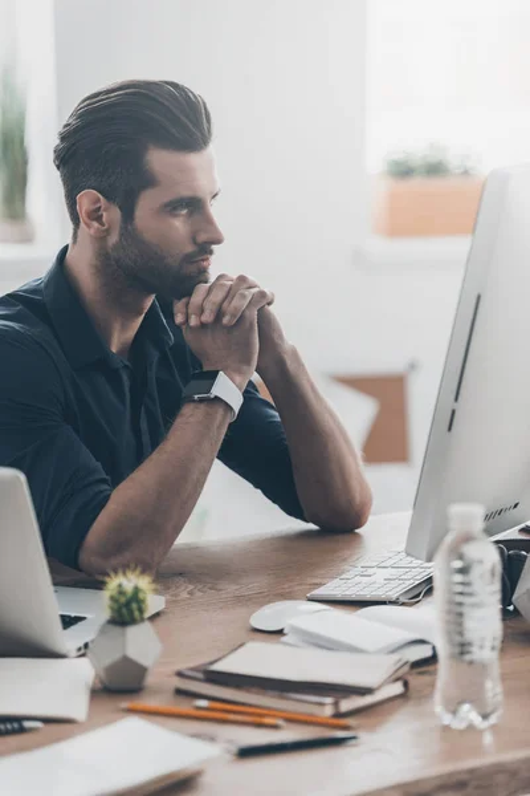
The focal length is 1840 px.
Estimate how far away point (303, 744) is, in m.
1.677
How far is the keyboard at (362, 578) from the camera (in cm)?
219.6
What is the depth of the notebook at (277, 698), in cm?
177.2
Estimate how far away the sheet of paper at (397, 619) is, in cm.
199.5
